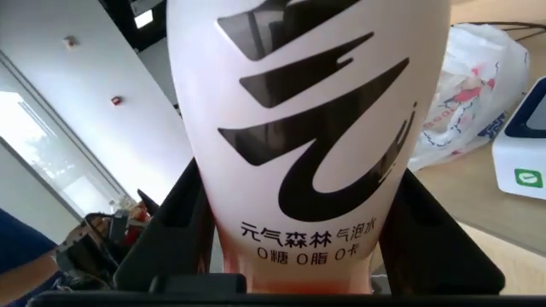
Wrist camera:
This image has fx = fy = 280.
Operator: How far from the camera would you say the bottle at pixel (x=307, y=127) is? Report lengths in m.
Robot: 0.061 m
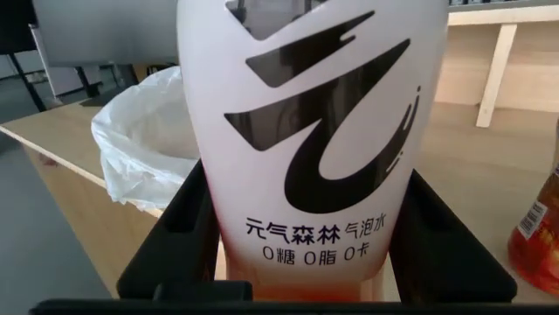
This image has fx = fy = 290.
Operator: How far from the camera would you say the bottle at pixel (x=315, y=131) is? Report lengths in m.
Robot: 0.062 m
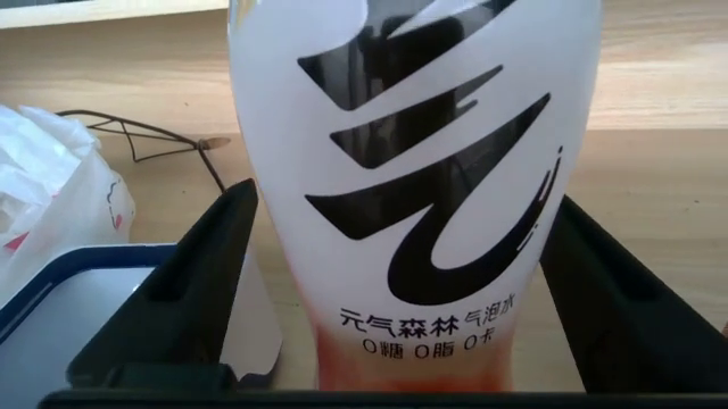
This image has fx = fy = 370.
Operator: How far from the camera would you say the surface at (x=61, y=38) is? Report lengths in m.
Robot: 0.501 m
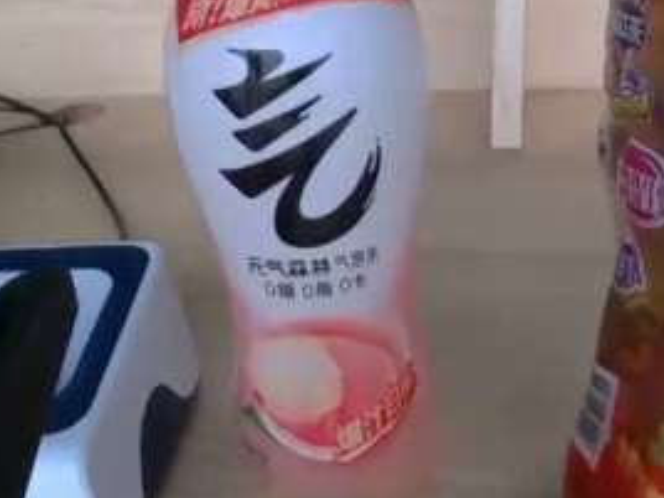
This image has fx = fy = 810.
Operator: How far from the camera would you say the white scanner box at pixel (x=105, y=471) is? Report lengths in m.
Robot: 0.226 m
